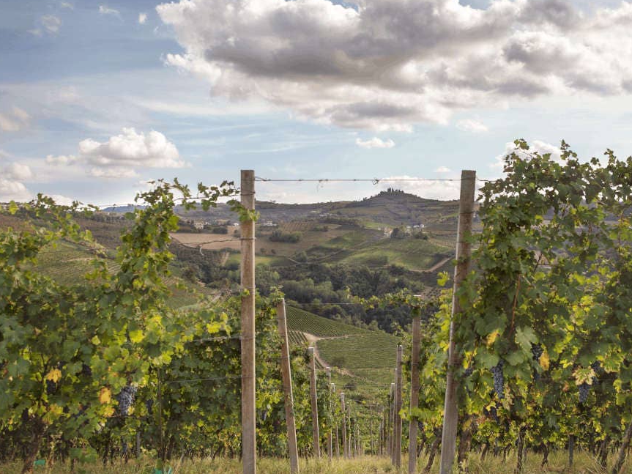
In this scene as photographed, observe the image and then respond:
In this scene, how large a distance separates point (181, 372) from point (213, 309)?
3.64m

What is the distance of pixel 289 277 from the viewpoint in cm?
2808

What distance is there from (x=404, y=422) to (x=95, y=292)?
15013 mm

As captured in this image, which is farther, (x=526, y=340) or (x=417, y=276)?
(x=417, y=276)

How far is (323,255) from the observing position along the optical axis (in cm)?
3338

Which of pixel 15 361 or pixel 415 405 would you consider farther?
pixel 415 405

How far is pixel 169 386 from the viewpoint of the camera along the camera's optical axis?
9.50 m

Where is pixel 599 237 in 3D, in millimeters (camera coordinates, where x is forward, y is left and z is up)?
(5040, -3136, -10)

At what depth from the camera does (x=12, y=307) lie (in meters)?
5.90

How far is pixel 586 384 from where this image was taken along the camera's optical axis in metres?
6.38

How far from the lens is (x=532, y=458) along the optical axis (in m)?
14.7

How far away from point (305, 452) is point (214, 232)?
12556 mm

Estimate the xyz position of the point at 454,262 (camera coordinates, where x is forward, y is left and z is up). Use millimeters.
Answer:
(5172, -1532, -285)

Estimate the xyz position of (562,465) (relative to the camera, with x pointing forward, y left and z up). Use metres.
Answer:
(12.13, -6.51, -6.05)

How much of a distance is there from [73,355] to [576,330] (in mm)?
5812

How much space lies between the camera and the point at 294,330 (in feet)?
198

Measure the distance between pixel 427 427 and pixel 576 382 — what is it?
17.9ft

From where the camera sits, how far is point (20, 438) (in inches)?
385

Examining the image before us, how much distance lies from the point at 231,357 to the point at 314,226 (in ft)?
9.53

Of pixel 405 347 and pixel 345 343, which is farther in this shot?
pixel 345 343

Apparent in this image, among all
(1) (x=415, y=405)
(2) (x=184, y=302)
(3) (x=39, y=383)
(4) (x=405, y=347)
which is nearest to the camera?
(3) (x=39, y=383)

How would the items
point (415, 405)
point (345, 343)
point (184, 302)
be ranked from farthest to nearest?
point (345, 343) > point (184, 302) > point (415, 405)

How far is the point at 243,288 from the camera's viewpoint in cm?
616
